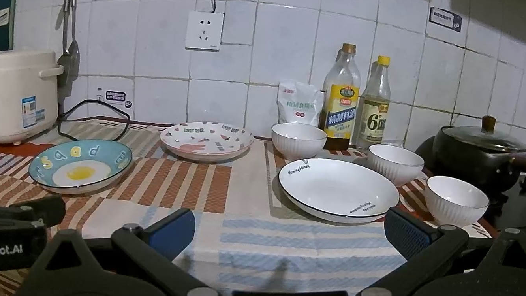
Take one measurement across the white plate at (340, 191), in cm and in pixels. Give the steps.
Physical size ~ 19.8 cm
Opposite edges: (279, 179), (397, 203)
Size in pixels = sqrt((397 - 279)**2 + (203 - 179)**2) = 120 px
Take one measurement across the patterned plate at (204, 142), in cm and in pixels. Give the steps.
Physical size ~ 19.6 cm
Opposite edges: (161, 142), (252, 142)
Size in pixels = 252 - 161 = 91 px
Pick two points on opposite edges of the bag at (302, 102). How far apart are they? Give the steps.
Physical size ~ 11.3 cm
Opposite edges: (277, 100), (322, 105)
Size in pixels = sqrt((322 - 277)**2 + (105 - 100)**2) = 45 px
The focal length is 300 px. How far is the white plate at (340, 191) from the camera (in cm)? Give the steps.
Distance = focal length * physical size / size in pixels = 300 * 19.8 / 120 = 49.5 cm
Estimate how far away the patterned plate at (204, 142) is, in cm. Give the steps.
Distance = focal length * physical size / size in pixels = 300 * 19.6 / 91 = 64.6 cm
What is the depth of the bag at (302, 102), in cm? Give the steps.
Distance = focal length * physical size / size in pixels = 300 * 11.3 / 45 = 75.3 cm
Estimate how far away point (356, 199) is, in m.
0.49
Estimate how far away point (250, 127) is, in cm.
76.1
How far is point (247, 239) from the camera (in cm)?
36.1
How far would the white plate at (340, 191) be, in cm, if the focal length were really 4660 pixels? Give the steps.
Distance = focal length * physical size / size in pixels = 4660 * 19.8 / 120 = 768.9 cm
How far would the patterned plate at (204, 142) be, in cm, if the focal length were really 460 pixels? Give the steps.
Distance = focal length * physical size / size in pixels = 460 * 19.6 / 91 = 99.1 cm
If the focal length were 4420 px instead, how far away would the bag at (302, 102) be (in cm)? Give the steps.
Distance = focal length * physical size / size in pixels = 4420 * 11.3 / 45 = 1109.9 cm
